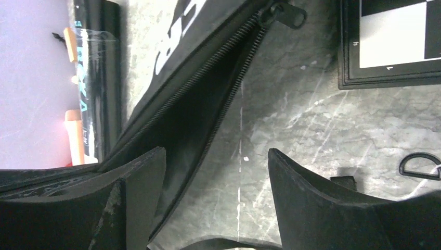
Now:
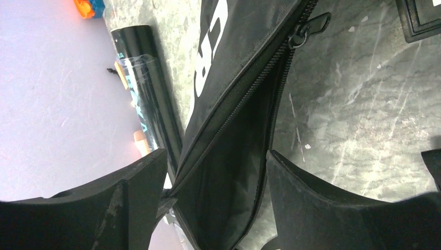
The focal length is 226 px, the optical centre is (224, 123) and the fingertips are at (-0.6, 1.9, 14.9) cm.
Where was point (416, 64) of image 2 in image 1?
[341, 108]
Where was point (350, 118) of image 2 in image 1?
[286, 140]
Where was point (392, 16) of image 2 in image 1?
[333, 67]
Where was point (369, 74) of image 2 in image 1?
[308, 107]
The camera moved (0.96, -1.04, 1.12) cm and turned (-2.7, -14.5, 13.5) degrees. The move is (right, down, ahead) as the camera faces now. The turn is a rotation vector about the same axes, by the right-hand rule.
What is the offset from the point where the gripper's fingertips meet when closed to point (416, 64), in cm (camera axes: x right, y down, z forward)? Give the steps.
In image 1: (341, 108)
Lens distortion: small
Corrected for the turn = (341, 108) rotated by (2.7, 14.5, -13.5) degrees = (417, 54)
Shift in y = 54 - 64 = -10 px
Pixels from centre = 54 - 123 = -69 px
Depth = (focal length × move down - pixels from centre × move ahead) / shift = (226 × (-1.04) - (-69) × 1.12) / (-10) = (-235.04 - (-77.28)) / (-10) = -157.76 / (-10) = 15.8 cm
Right of the camera ≈ 13.6 cm
Down from the camera ≈ -4.2 cm
Offset = (right, down, depth) - fingertips = (13.6, -4.2, 15.8) - (-0.6, 1.9, 14.9) = (14.2, -6.1, 0.9) cm
Between the fingers? no
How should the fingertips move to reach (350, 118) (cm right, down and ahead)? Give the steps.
In image 1: (286, 140)
Lens distortion: small
Corrected for the turn = (286, 140) rotated by (2.7, 14.5, -13.5) degrees = (354, 107)
Shift in y = 107 - 118 = -11 px
Pixels from centre = 107 - 123 = -16 px
Depth = (focal length × move down - pixels from centre × move ahead) / shift = (226 × (-1.04) - (-16) × 1.12) / (-11) = (-235.04 - (-17.92)) / (-11) = -217.12 / (-11) = 19.7 cm
Right of the camera = (x - centre x) × depth / focal length = (350 - 224) × 19.7 / 226 = 11.0 cm
Down from the camera = (y - centre y) × depth / focal length = (118 - 123) × 19.7 / 226 = -0.4 cm
Offset = (right, down, depth) - fingertips = (11.0, -0.4, 19.7) - (-0.6, 1.9, 14.9) = (11.6, -2.3, 4.8) cm
Between the fingers? no
